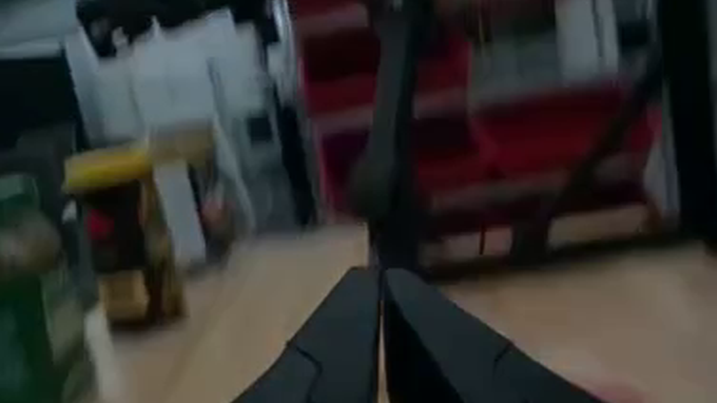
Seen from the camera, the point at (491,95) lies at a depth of 2.242 metres.
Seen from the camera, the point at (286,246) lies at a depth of 0.500 metres.
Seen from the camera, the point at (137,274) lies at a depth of 0.343 metres.
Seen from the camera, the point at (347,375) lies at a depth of 0.068 metres.
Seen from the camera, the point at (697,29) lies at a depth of 0.696 metres.
